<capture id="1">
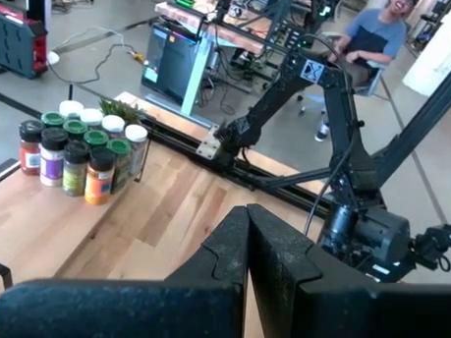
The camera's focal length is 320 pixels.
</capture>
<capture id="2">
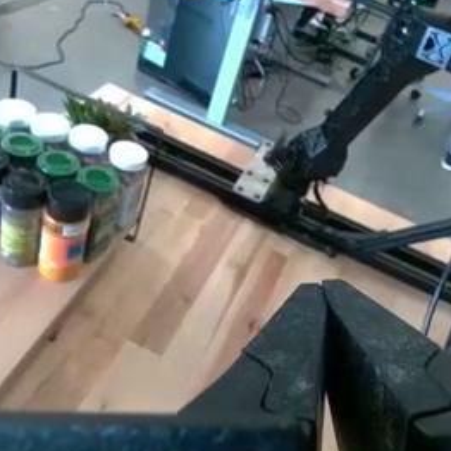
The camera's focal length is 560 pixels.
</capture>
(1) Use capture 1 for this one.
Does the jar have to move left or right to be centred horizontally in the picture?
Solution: Right
